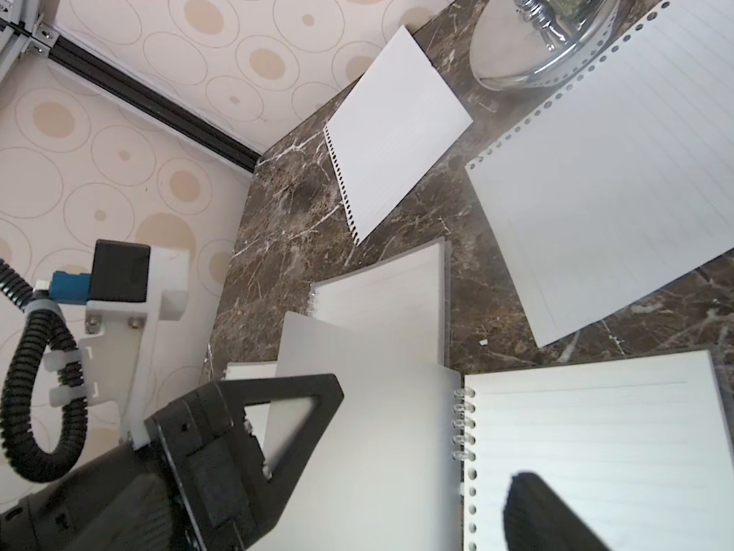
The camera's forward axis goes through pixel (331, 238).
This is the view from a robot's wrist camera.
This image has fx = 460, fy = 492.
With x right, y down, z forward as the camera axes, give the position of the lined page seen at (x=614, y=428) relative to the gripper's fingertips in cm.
15.1, 4.7, 15.4
